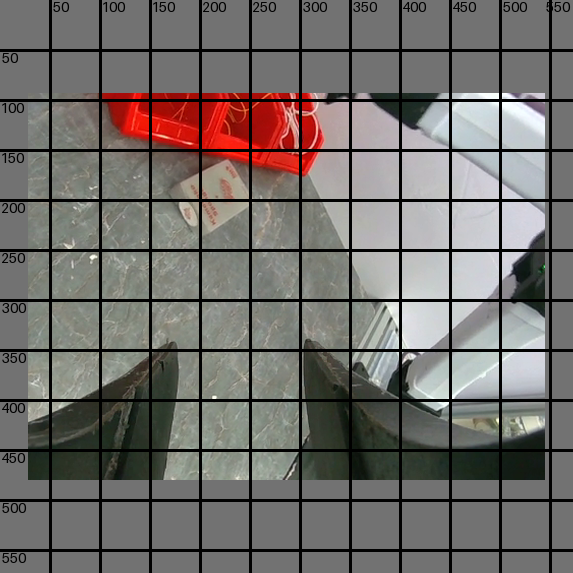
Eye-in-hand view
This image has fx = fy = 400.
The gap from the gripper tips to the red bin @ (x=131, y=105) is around 35.5 centimetres.
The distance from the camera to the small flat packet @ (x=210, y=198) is 49.5 centimetres.
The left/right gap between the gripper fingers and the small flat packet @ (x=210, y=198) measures 3.8 centimetres left.
